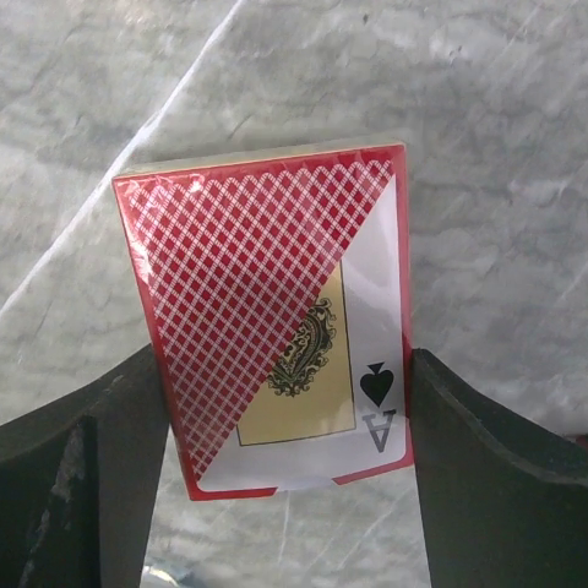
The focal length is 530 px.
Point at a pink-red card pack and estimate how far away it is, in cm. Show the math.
Position in the image: (267, 233)
Opposite edges: (151, 336), (407, 306)
Span in the image = √((407 − 151)² + (336 − 306)²) = 258 px
Real span ≈ 6.3 cm
Depth = focal length × real span / span in the image = 530 × 6.3 / 258 = 12.9 cm
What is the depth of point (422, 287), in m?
0.159
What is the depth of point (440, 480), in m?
0.105
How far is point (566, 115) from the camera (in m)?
0.143
